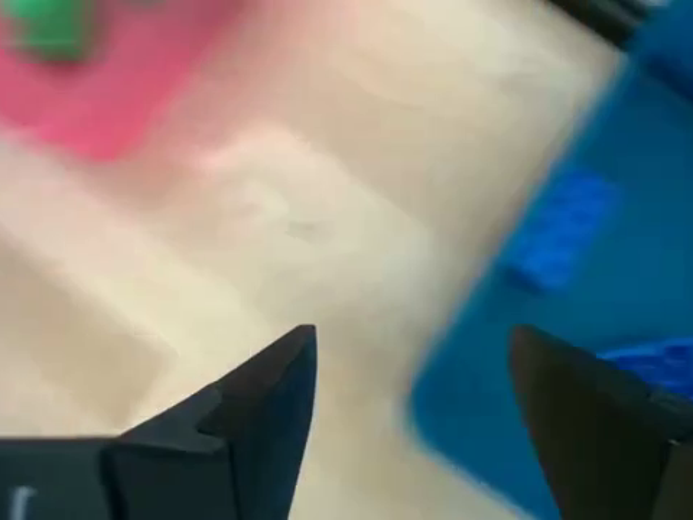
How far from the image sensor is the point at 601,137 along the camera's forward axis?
250 millimetres

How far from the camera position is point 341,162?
256mm

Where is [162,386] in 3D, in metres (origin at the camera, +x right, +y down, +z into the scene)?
(-0.094, 0.065, 0.243)

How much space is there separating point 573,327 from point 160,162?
0.24 meters

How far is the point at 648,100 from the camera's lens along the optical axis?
0.826 feet

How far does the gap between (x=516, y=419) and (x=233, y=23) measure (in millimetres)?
264

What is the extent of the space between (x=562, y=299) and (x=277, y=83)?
193mm

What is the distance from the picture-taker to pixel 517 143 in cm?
25.6

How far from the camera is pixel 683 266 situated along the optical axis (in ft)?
0.80

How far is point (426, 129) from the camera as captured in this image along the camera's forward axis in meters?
0.26

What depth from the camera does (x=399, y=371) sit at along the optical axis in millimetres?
242

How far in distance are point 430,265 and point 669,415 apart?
188 mm

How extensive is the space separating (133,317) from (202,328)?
0.04 m

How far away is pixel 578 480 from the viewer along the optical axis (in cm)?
7.6

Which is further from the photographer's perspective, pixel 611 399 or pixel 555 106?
pixel 555 106

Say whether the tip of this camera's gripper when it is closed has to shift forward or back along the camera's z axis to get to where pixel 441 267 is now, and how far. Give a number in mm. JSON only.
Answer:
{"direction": "forward", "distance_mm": 140}

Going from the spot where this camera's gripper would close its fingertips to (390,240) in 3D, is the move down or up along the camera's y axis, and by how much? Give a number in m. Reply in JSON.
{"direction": "up", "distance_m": 0.030}

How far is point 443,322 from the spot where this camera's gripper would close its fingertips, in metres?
0.14

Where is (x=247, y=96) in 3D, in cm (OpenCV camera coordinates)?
(-5.4, -9.0, 26.0)

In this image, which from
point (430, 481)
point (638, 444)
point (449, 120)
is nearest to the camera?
point (638, 444)

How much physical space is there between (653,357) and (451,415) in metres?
0.10

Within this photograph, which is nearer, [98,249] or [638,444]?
[638,444]

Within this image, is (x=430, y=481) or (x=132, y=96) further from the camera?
(x=132, y=96)

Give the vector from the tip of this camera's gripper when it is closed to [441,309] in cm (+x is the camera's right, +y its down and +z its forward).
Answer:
(3.5, 0.7, 13.7)

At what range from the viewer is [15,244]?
25.2 cm

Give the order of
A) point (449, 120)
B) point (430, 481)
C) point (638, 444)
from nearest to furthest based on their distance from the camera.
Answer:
1. point (638, 444)
2. point (430, 481)
3. point (449, 120)

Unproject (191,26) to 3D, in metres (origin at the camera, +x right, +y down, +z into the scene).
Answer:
(-0.086, -0.130, 0.265)
